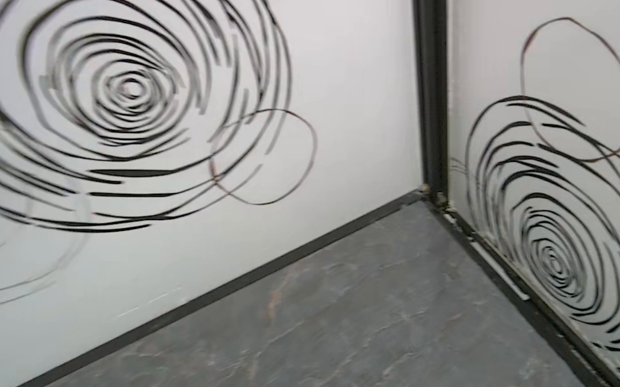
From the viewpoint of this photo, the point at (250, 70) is 18.4 inches away.
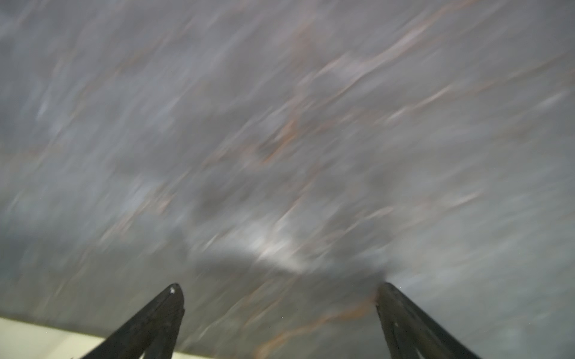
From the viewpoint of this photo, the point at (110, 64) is 5.5 inches away.
